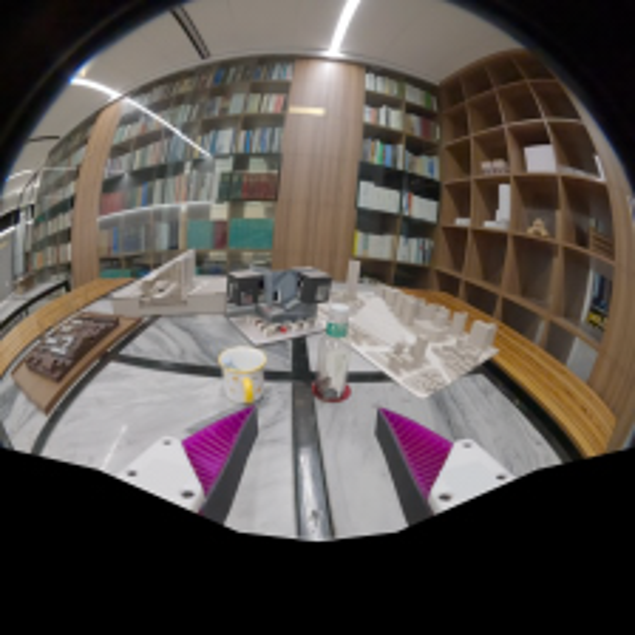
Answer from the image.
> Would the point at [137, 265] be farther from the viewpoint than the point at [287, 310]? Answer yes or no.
yes
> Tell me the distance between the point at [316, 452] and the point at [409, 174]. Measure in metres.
2.72 metres
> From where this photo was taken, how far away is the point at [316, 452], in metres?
0.38 metres
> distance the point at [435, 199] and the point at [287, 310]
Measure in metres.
2.82 metres
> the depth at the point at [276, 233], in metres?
2.22 metres
